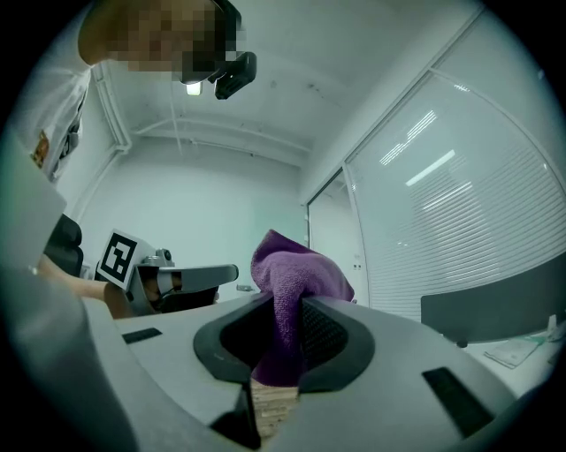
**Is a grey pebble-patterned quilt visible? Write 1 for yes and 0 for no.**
0

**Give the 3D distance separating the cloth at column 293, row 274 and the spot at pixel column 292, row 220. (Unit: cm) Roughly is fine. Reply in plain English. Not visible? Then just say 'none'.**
Best guess: 193 centimeters.

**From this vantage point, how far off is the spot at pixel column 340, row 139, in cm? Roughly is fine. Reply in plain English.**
Looks like 149 centimeters.

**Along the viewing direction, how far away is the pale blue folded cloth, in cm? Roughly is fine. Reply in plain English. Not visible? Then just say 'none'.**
none

